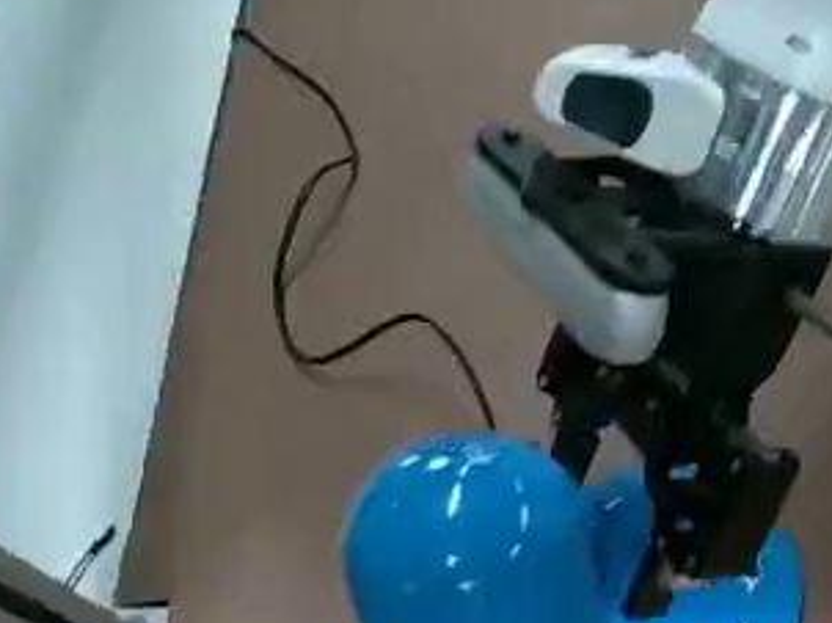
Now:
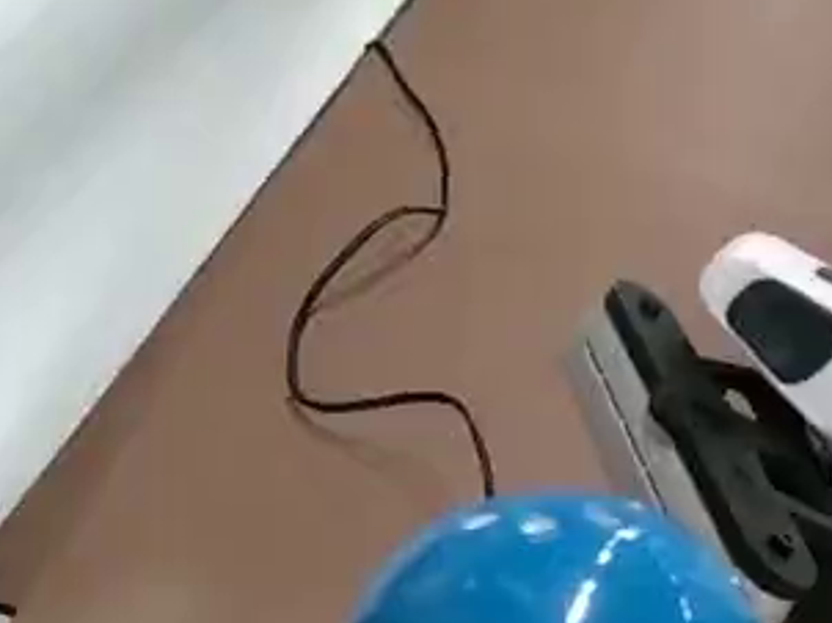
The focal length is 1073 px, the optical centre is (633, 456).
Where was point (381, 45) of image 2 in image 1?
[244, 30]
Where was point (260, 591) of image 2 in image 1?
[338, 517]
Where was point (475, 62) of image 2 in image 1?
[327, 9]
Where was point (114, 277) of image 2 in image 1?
[119, 321]
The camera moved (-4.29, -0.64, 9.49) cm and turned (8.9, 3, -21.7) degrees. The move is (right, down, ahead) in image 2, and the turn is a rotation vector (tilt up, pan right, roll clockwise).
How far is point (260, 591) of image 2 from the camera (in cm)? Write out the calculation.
In image 1: (338, 517)
Lens distortion: small
With the camera's turn undone = (338, 517) rotated by (-8.9, -3, 21.7) degrees = (240, 557)
Parallax in y = 557 - 591 = -34 px
Pixels from centre = 557 - 456 = 101 px
Depth = (focal length * move down - pixels from centre * move ahead) / parallax = (1073 * (-0.64) - 101 * 9.49) / (-34) = (-686.72 - 958.49) / (-34) = -1645.21 / (-34) = 48.4 cm
